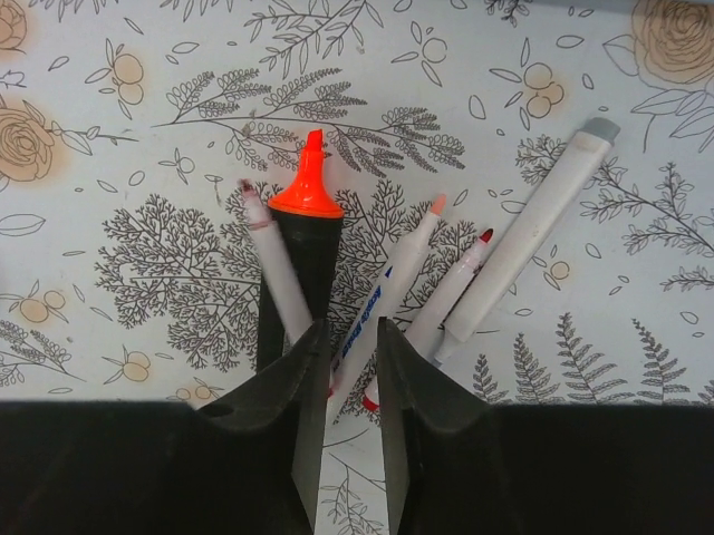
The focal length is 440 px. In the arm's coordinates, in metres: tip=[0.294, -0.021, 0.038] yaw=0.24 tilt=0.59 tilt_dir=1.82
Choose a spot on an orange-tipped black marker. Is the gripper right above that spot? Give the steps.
Orange-tipped black marker: pixel (306, 214)
Going straight down, the gripper lands at: (354, 300)
Offset right in the picture ≈ -0.017 m
Offset up in the picture ≈ 0.037 m
Picture right, in the arm's axes = (cos(yaw), sin(yaw)) = (cos(0.24), sin(0.24)) = (0.971, 0.238)
Picture up, in the arm's axes = (-sin(yaw), cos(yaw)) = (-0.238, 0.971)
Move = offset right × picture right + offset up × picture up = -0.017 × (0.971, 0.238) + 0.037 × (-0.238, 0.971) = (-0.025, 0.032) m
New position = tip + move = (0.294, -0.021) + (-0.025, 0.032) = (0.269, 0.011) m
Distance to move = √((-0.025)² + 0.032²) = 0.041 m
Lined up (within 0.02 m)? 0.041 ≥ 0.02, so no
